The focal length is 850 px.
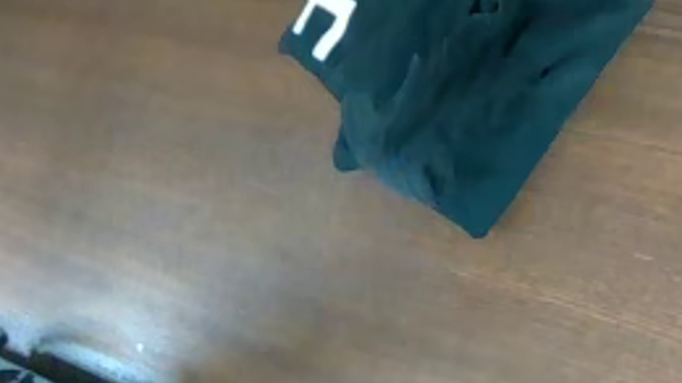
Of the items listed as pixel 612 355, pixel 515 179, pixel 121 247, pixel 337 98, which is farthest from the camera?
pixel 121 247

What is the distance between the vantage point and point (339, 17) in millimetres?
570

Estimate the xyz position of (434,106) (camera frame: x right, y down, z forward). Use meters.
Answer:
(0.057, -0.051, 0.504)

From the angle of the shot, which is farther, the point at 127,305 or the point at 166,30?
the point at 166,30

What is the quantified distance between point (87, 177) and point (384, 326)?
0.299 metres

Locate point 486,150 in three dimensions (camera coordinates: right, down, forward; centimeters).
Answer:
(8.7, -2.4, 50.0)

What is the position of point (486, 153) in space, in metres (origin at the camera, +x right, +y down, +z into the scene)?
(0.087, -0.023, 0.501)

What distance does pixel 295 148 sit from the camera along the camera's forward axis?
617 mm

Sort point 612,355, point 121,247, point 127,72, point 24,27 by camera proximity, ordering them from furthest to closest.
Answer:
point 24,27 > point 127,72 > point 121,247 > point 612,355

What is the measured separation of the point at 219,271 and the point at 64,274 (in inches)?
5.77

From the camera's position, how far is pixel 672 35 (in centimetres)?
49.8

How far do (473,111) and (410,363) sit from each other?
158 mm

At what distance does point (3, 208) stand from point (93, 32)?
16.5 cm

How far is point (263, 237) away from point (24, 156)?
10.43 inches

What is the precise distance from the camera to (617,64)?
20.13 inches

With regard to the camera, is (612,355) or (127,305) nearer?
(612,355)

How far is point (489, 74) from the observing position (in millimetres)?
493

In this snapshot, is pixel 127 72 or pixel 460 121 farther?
pixel 127 72

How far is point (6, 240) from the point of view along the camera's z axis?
2.413 ft

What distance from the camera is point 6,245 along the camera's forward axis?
0.733 m

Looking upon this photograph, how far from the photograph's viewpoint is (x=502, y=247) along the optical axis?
0.518 meters

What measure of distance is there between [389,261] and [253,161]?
0.140m

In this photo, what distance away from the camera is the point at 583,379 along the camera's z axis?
18.65 inches
